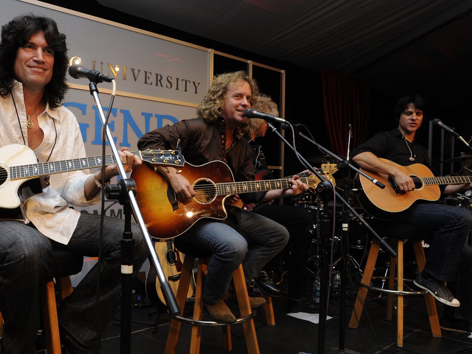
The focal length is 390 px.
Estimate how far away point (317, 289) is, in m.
4.020
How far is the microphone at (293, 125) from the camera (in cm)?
224.4
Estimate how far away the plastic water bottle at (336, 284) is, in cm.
431.2
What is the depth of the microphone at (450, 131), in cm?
330.3
